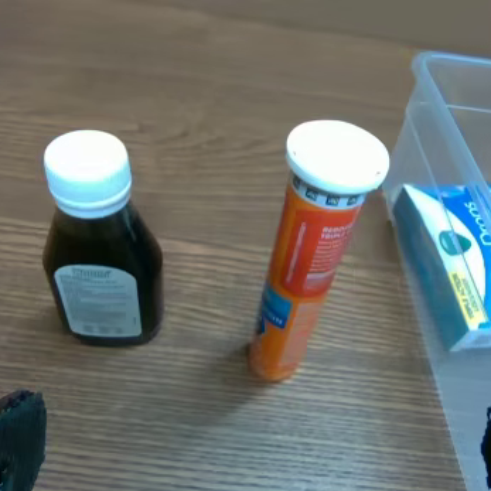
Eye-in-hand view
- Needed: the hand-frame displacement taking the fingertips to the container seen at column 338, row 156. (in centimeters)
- right 2 cm, then up 4 cm, then forward 7 cm
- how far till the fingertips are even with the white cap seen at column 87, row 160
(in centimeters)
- 9 cm
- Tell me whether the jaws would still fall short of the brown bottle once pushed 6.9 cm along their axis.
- yes
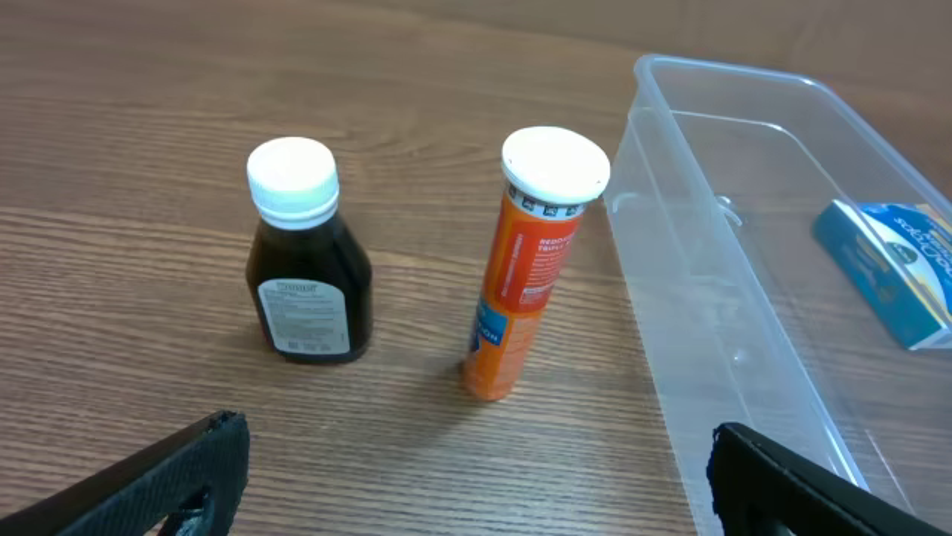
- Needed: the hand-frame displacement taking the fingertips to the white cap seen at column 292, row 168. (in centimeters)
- left 6 cm, then up 3 cm, then forward 9 cm
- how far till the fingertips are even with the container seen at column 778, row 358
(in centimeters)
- 6 cm
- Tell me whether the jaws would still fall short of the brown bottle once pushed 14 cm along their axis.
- no
